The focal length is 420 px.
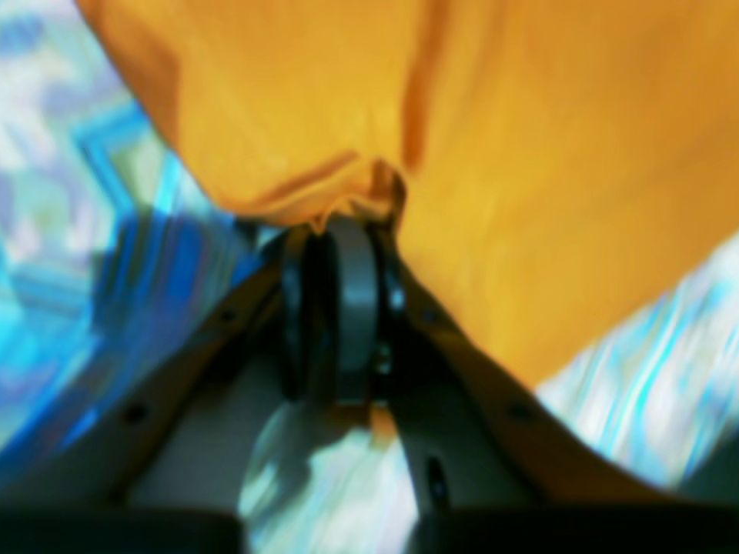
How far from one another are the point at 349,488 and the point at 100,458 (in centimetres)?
7.8

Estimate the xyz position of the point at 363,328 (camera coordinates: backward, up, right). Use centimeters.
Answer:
(-8.8, -1.1, -0.1)

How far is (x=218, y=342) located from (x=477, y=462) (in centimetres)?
4.8

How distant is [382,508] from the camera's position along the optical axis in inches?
4.67

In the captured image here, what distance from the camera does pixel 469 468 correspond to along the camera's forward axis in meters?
0.067

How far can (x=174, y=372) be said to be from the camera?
67mm

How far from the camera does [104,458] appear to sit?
5.1 cm

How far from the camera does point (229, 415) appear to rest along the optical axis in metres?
0.075

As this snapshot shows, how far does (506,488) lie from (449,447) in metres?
0.017

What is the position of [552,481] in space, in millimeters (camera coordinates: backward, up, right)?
(-54, -26, 23)

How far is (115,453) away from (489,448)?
5.1 cm

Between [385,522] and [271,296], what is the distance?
0.077m

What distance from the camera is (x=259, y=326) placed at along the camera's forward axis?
8.3cm

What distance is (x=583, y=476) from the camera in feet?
0.181

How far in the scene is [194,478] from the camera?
64 millimetres

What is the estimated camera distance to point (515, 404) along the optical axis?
6.6 cm

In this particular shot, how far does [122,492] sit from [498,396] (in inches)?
2.12

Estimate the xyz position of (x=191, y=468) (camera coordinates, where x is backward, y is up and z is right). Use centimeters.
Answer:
(-6.3, -3.0, -2.8)
